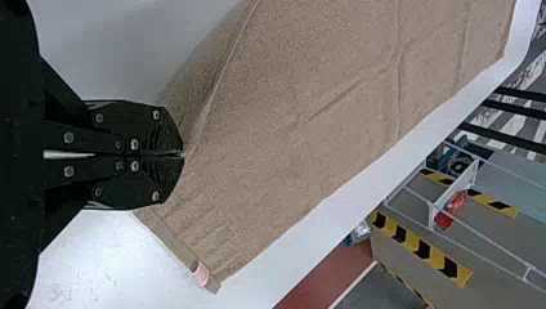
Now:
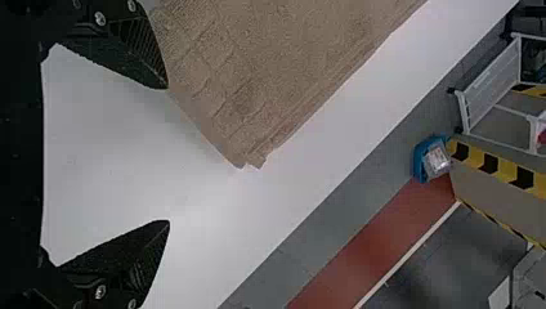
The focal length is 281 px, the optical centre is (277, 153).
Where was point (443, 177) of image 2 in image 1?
[365, 241]
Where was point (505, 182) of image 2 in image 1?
[410, 251]
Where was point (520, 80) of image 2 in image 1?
[426, 166]
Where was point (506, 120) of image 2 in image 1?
[414, 198]
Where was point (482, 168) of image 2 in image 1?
[394, 237]
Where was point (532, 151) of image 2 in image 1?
[430, 227]
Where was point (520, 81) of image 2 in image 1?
[425, 167]
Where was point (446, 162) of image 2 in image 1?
[367, 229]
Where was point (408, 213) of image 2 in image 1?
[333, 271]
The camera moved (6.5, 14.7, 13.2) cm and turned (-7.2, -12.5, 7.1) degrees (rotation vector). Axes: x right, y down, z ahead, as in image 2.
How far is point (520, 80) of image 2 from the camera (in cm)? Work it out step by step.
Same point in image 1: (426, 166)
Lens distortion: small
Corrected for the turn = (426, 166) rotated by (7.2, 12.5, -7.1) degrees = (516, 104)
Parallax in y = 104 − 80 = 24 px
Pixels from centre = 104 − 153 = -49 px
Depth = (focal length × move down − pixels from centre × move ahead) / parallax = (281 × 14.7 − (-49) × 13.2) / 24 = (4130.7 − (-646.8)) / 24 = 4777.5 / 24 = 199.1 cm
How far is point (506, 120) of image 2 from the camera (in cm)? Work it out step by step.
Same point in image 1: (414, 198)
Lens distortion: small
Corrected for the turn = (414, 198) rotated by (7.2, 12.5, -7.1) degrees = (502, 143)
Parallax in y = 143 − 120 = 23 px
Pixels from centre = 143 − 153 = -10 px
Depth = (focal length × move down − pixels from centre × move ahead) / parallax = (281 × 14.7 − (-10) × 13.2) / 23 = (4130.7 − (-132)) / 23 = 4262.7 / 23 = 185.3 cm
